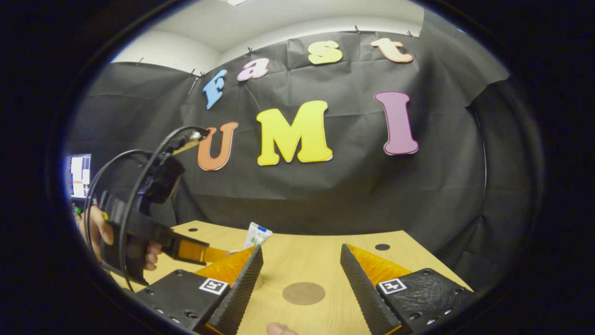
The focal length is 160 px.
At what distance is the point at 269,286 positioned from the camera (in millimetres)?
267

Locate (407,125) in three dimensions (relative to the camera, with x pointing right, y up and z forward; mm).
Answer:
(413, 189, 485)

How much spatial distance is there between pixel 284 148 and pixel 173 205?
99.9 centimetres

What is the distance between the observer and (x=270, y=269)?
34.5cm

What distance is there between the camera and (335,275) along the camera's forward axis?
298mm

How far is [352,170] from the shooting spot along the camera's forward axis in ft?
1.85

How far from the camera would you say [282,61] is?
0.80 metres

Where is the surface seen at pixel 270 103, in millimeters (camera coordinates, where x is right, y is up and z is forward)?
(-144, 381, 779)

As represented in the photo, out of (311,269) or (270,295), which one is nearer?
(270,295)

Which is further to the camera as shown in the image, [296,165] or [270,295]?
[296,165]

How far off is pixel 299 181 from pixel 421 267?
550 mm

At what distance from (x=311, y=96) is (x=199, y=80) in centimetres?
130.8

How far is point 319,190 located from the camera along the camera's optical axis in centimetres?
59.7

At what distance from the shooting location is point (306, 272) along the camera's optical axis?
1.067ft

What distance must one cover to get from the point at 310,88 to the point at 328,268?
830 millimetres

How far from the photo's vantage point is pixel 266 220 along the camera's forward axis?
2.161 ft

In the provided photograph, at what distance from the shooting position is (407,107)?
48.6 centimetres

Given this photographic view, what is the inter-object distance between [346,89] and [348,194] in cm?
52.7

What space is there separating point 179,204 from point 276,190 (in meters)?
0.82

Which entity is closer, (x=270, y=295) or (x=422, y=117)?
(x=270, y=295)

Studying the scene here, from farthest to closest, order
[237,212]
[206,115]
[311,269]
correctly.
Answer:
[206,115] > [237,212] > [311,269]

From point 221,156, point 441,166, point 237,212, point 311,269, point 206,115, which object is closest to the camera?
point 311,269

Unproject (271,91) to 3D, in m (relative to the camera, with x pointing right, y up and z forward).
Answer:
(-0.144, 0.478, 0.788)
